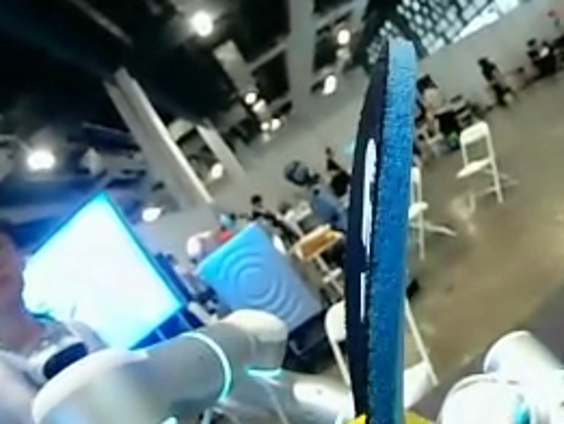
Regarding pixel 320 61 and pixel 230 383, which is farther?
pixel 320 61

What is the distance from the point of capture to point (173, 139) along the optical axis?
7.529m

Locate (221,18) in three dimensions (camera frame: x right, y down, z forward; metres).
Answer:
(-1.058, -2.975, 6.616)

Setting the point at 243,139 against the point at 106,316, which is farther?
the point at 243,139

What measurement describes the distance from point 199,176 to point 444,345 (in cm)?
567.6

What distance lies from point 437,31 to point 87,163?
6.342 m

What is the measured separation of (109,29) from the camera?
5.551 m

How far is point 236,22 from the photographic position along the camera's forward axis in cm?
687.5

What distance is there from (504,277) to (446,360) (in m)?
0.803

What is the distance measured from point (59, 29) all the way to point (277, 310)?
4493mm

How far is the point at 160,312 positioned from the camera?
201.6 cm

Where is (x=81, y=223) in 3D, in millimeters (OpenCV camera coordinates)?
(-942, 38, 1972)

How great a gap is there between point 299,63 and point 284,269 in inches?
198.75

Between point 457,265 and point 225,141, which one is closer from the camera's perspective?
point 457,265

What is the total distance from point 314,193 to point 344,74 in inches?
177.37

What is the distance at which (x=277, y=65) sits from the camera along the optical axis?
25.056 ft

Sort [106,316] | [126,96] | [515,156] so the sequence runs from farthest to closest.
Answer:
[126,96]
[515,156]
[106,316]

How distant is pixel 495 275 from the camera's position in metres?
2.903

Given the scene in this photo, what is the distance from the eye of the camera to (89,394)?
1.174 ft

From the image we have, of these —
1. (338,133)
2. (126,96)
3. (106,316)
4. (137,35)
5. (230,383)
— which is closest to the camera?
(230,383)

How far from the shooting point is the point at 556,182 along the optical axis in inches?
140.83

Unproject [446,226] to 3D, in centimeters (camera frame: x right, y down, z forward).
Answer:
(172.9, 13.9, 458.8)

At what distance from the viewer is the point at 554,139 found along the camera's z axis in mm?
4710
